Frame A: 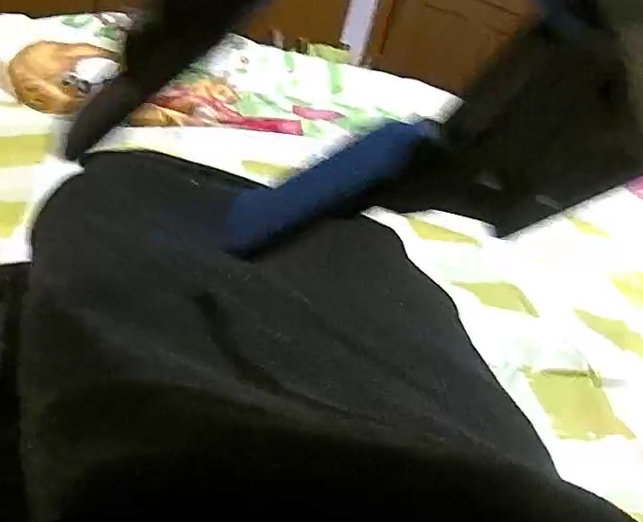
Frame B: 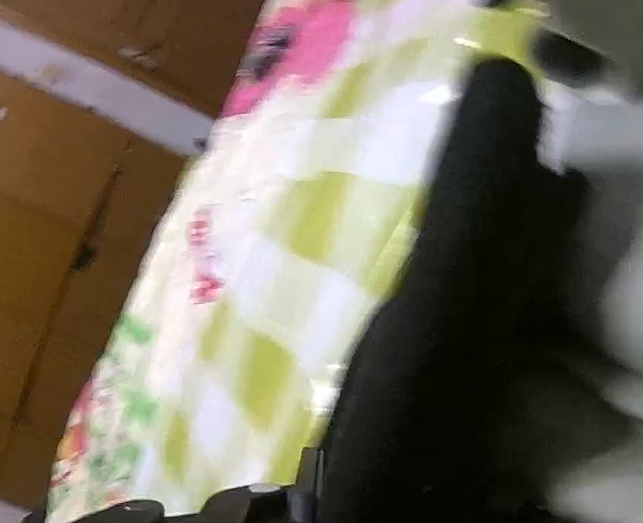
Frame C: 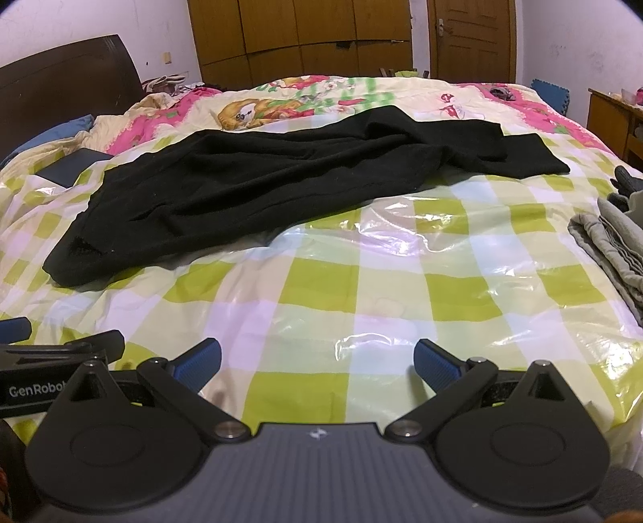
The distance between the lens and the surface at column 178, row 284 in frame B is 26.1 in.
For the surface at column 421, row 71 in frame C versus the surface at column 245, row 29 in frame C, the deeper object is the surface at column 421, row 71 in frame C.
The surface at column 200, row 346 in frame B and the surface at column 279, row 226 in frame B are 5.5 in apart.
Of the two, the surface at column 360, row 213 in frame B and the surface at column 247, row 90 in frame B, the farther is the surface at column 247, row 90 in frame B.
